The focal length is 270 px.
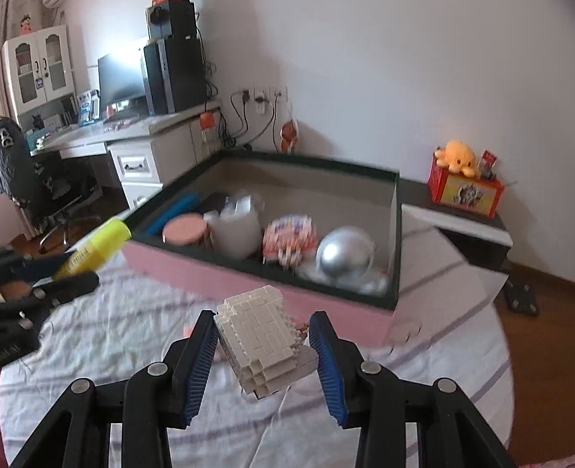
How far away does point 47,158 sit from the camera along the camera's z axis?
1.152 meters

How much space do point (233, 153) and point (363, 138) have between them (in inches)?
37.53

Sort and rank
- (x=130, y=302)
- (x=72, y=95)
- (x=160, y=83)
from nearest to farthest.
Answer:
(x=130, y=302), (x=160, y=83), (x=72, y=95)

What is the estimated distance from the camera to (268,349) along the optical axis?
0.087m

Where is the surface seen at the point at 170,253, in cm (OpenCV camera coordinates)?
(-10.4, 1.6, 22.3)

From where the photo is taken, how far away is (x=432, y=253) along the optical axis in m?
0.285

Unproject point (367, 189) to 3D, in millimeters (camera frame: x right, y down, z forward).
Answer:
(114, -64, 367)

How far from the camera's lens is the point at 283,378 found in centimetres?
8.9

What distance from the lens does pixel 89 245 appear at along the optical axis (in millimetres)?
145

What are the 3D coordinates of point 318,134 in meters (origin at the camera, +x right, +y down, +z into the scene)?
(0.158, -0.487, 1.246)

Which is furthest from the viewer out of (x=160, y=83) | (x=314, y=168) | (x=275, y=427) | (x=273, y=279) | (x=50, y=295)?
(x=160, y=83)

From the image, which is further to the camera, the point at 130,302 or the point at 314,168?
the point at 314,168

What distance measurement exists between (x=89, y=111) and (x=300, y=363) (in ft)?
7.515

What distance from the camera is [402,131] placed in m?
1.100

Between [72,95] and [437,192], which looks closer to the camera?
[437,192]

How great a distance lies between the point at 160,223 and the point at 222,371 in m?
0.191

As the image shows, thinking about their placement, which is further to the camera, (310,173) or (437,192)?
(437,192)

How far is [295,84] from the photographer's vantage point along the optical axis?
1.134 metres

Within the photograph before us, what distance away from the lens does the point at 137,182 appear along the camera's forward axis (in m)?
1.054

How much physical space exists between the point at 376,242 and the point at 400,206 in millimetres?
53

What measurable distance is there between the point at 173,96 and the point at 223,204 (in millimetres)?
961

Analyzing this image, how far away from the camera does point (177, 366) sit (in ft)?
0.232

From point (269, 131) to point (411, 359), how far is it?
129.2 centimetres
